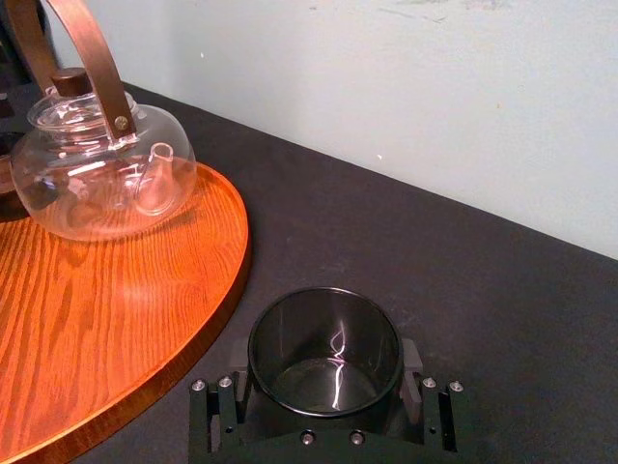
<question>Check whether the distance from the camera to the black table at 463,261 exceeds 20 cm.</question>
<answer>yes</answer>
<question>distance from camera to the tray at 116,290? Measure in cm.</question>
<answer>about 27.9 cm</answer>
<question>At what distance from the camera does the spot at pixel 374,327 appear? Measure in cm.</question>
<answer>about 19.1 cm</answer>
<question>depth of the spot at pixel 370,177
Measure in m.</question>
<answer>about 0.404 m</answer>
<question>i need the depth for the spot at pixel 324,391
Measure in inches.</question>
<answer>about 7.9 in</answer>
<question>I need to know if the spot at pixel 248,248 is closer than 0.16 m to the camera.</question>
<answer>no</answer>
